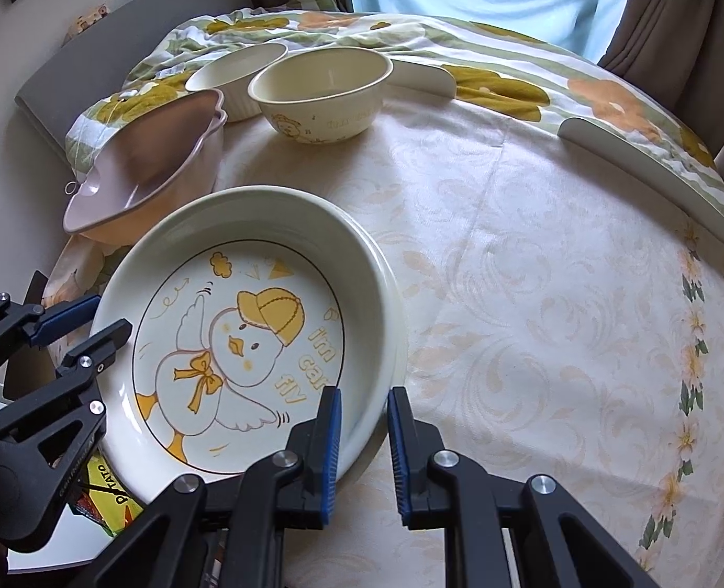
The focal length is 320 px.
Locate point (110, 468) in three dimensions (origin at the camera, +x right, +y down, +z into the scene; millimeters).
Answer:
(-117, 78, 97)

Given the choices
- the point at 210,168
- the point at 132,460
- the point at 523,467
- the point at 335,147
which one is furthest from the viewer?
the point at 335,147

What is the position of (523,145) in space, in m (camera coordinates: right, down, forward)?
(0.136, -0.128, 0.228)

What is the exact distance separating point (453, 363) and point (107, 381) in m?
0.185

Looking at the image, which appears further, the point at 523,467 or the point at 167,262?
the point at 167,262

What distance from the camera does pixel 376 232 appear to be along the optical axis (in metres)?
0.197

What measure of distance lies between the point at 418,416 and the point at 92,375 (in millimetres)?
155

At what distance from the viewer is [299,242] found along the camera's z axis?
172 millimetres

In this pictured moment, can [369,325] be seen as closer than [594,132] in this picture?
Yes

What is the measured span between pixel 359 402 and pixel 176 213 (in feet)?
0.463

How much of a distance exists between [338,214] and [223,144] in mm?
193

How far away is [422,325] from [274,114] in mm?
179

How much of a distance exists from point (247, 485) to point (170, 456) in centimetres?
9.2

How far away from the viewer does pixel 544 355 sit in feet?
0.516

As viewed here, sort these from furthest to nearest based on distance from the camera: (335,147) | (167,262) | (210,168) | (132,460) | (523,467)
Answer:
(335,147)
(210,168)
(167,262)
(523,467)
(132,460)

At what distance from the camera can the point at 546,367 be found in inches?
6.07

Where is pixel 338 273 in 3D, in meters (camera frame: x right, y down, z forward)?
(-0.012, -0.010, 0.160)

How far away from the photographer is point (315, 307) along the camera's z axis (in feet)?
0.525

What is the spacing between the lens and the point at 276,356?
5.98 inches

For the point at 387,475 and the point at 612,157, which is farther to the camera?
the point at 612,157

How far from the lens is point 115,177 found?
231 millimetres

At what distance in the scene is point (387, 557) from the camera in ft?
0.381

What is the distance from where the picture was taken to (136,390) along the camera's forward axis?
0.133 m
